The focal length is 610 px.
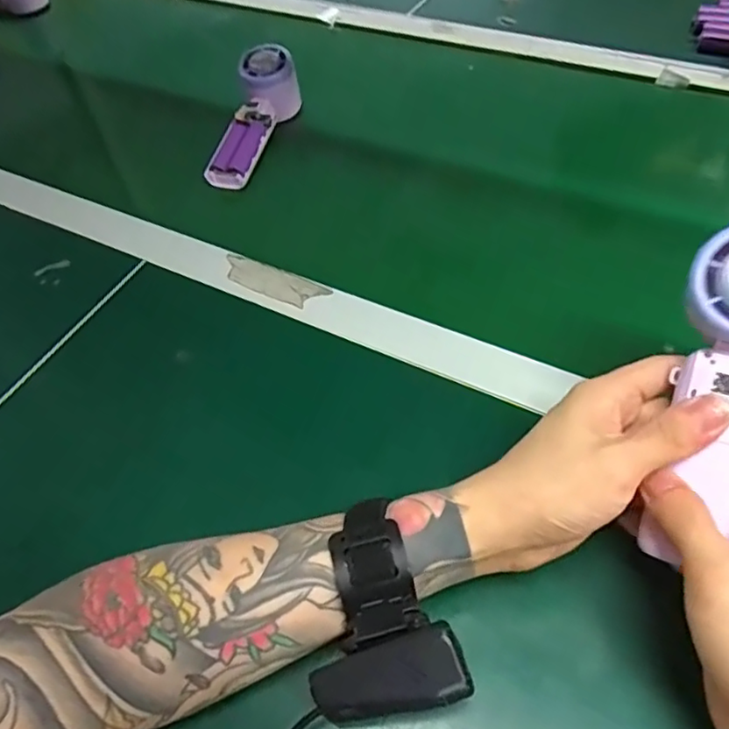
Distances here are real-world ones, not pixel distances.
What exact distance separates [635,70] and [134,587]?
663 mm

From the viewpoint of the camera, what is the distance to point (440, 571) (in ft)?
0.977

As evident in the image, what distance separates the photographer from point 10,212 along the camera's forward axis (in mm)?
784

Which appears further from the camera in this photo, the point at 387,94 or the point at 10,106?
the point at 10,106

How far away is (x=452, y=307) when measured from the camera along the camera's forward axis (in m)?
0.930

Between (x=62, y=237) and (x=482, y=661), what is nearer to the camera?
(x=482, y=661)

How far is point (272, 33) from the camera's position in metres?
0.784

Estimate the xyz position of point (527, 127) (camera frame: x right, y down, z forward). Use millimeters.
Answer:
(238, -347, 885)

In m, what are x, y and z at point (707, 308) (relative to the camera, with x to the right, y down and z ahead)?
(0.162, -0.026, 0.285)

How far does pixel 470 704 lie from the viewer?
11.99 inches

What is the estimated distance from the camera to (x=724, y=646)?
0.245m

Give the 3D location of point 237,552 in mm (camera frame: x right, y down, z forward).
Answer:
(-62, 91, 294)

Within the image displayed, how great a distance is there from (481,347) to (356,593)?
29.9cm

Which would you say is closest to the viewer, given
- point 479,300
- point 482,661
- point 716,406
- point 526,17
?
point 716,406

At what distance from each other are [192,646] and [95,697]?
43mm

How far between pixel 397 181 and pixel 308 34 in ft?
0.711

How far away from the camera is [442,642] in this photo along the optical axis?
274mm

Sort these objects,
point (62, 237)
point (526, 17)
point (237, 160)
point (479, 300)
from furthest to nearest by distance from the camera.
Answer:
point (479, 300) > point (62, 237) > point (526, 17) > point (237, 160)

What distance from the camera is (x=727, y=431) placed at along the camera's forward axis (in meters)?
0.289

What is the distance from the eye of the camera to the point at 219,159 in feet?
1.856

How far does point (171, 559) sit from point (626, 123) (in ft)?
2.897

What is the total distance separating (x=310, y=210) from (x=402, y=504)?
0.573 metres

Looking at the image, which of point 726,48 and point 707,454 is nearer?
point 707,454
